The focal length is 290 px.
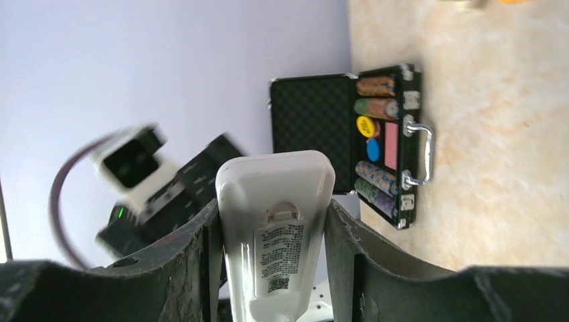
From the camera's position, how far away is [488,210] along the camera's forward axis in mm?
375

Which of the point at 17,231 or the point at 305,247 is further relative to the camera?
the point at 17,231

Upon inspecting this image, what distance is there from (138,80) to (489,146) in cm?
77.3

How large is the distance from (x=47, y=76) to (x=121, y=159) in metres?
0.694

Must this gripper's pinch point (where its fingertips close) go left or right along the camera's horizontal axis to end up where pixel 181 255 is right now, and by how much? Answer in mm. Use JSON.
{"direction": "left", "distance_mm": 24}

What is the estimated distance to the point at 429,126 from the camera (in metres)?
0.467

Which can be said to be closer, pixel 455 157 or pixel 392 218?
pixel 455 157

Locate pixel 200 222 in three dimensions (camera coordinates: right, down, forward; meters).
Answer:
(-0.031, 0.022, 0.106)

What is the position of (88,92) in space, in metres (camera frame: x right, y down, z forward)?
(-0.503, -0.182, 0.737)

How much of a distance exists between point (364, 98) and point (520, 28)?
331 mm

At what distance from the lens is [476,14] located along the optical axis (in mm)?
365

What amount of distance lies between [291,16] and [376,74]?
35.1 centimetres

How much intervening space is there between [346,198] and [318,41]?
0.454m

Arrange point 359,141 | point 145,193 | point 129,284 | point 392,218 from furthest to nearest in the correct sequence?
point 359,141 → point 392,218 → point 145,193 → point 129,284

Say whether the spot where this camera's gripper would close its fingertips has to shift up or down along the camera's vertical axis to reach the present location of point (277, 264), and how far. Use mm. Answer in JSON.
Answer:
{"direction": "down", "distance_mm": 27}

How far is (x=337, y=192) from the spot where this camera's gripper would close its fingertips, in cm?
63.3

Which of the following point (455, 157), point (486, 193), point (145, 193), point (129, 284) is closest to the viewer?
point (129, 284)

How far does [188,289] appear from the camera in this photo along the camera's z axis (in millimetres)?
74

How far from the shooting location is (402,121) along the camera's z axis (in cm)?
48.7

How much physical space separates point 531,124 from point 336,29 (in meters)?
0.610

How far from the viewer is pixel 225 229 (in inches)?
4.71

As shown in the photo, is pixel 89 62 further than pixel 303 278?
Yes

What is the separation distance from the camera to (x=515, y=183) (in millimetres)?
334

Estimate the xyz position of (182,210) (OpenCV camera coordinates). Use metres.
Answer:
(-0.092, 0.043, 0.259)

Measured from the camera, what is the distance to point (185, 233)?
95 millimetres

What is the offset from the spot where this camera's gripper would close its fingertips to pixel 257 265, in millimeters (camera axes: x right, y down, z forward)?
(-8, 27, -15)

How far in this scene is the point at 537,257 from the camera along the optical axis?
316mm
